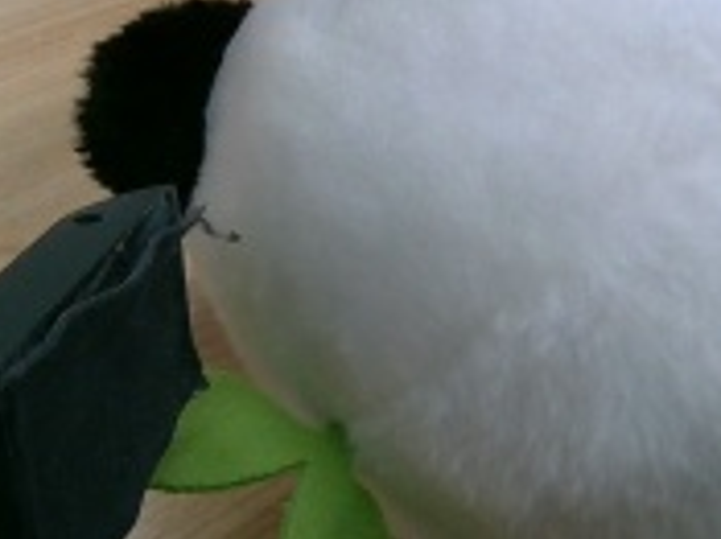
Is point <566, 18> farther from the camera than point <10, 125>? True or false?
false
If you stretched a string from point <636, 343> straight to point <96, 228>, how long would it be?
6.3 cm
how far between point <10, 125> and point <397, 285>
11.4 cm
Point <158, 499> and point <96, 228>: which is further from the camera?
point <158, 499>
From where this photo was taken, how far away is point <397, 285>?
11.7 cm
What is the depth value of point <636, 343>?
10.7 cm
